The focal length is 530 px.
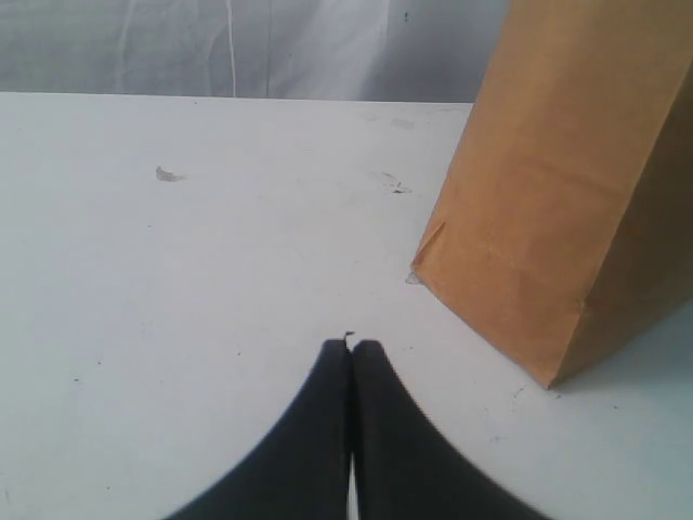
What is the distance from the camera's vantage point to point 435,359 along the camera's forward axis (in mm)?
354

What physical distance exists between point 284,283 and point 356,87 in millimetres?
465

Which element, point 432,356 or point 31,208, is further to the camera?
point 31,208

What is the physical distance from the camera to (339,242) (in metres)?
0.456

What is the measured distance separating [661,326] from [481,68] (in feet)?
1.691

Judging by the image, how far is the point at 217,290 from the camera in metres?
0.386

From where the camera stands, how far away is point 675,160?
0.270 m

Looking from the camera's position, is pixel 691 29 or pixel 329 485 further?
pixel 691 29

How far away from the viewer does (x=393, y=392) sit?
9.2 centimetres

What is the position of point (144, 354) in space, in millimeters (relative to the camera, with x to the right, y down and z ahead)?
(-123, 73, 331)

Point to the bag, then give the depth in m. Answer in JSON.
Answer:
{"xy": [563, 195], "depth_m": 0.290}

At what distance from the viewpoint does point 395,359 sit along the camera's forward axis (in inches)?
13.76

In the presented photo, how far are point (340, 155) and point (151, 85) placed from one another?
0.309 meters

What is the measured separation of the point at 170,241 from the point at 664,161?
1.124 feet

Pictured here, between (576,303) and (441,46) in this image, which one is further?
(441,46)

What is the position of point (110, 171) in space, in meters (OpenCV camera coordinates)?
(-0.222, -0.061, 0.511)

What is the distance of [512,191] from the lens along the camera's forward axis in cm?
31.8

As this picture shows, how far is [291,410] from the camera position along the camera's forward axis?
0.087 meters
